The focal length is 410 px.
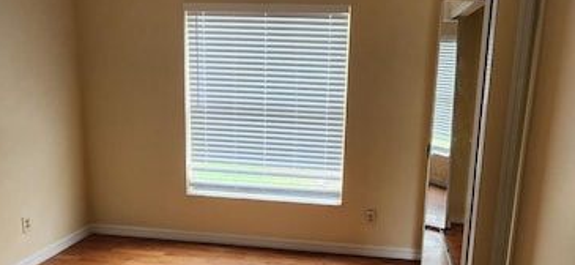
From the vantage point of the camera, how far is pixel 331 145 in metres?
3.11

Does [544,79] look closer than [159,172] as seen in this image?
Yes

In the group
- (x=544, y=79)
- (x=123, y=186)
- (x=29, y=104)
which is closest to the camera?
(x=544, y=79)

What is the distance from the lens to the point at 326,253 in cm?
320

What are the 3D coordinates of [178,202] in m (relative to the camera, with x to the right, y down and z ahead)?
(-0.87, 0.58, 3.42)

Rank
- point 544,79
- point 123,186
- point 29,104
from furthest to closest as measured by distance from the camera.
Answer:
point 123,186 → point 29,104 → point 544,79

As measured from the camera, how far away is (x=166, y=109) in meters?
3.29

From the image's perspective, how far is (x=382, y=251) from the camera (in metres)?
3.12

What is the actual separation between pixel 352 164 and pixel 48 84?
2.26 m

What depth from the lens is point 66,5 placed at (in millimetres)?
3223

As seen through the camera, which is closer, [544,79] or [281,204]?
[544,79]

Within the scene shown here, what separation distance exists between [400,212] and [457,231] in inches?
19.9

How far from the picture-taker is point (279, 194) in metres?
3.28

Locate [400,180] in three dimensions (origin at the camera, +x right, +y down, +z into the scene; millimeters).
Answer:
(863, 364, 3010)

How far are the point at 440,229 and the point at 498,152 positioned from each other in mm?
1441

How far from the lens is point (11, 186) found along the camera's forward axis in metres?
2.87

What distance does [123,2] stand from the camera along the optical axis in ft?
10.5

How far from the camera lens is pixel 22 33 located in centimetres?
287

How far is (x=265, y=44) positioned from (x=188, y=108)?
0.78 meters

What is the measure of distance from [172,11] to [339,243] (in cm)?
216

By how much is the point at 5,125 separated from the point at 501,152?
2.90m

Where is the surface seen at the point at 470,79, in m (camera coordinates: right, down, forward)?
(1.16, -0.33, 2.51)
